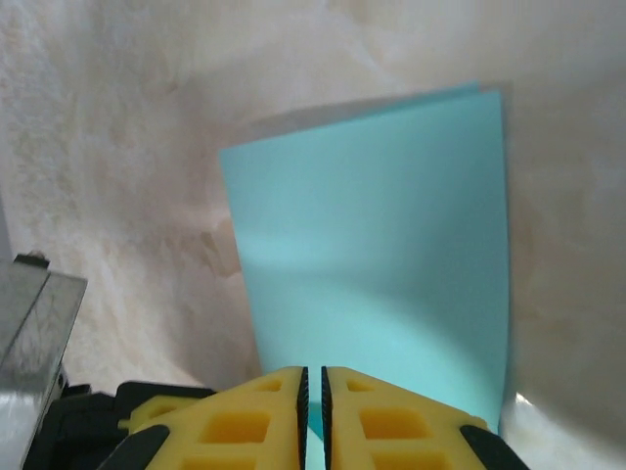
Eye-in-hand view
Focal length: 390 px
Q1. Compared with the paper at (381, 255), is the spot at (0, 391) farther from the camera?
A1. No

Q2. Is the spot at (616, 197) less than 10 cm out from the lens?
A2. Yes

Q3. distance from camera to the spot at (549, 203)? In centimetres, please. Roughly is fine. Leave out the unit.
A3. 8

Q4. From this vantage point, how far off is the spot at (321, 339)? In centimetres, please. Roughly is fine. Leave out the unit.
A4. 13

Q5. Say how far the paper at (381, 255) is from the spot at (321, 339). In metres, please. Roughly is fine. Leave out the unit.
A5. 0.04

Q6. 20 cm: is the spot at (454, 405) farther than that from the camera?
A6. No

